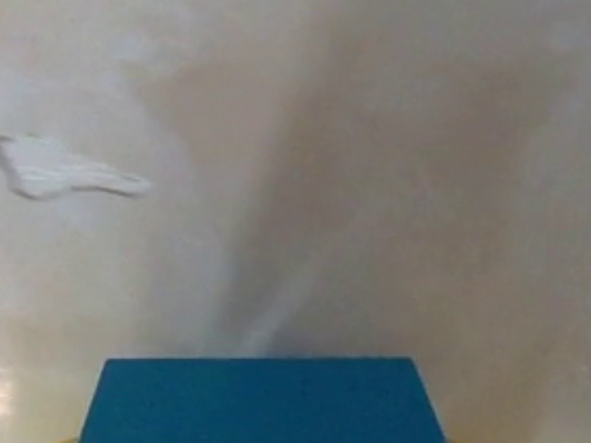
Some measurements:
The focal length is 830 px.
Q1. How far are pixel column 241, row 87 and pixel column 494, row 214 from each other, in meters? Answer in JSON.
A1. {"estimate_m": 0.031}

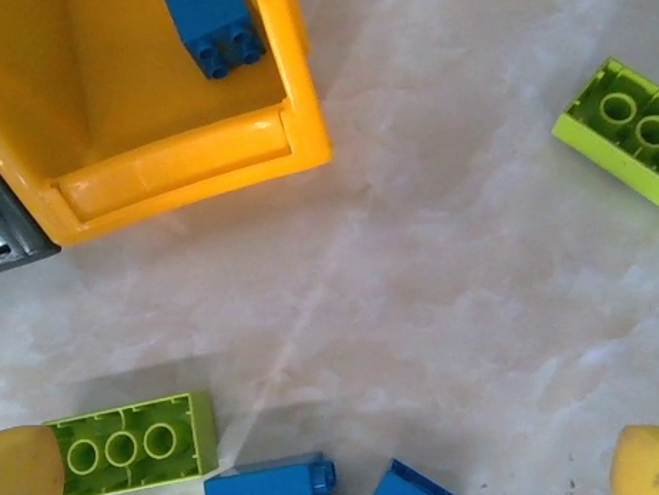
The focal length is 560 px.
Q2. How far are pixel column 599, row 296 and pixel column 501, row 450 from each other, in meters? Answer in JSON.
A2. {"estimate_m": 0.072}

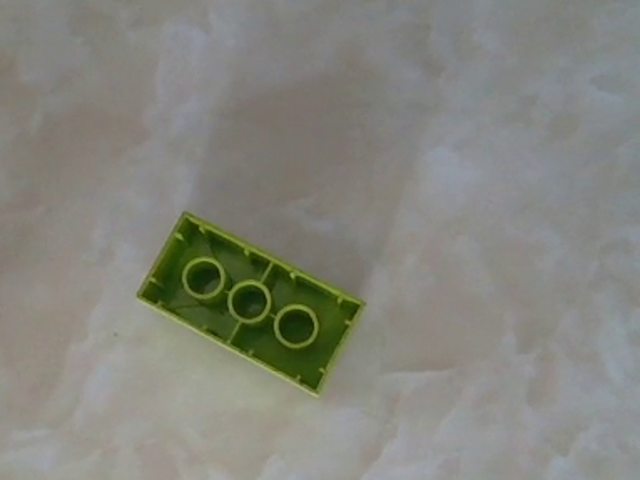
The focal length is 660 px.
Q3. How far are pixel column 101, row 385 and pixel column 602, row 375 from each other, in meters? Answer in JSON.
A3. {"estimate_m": 0.164}

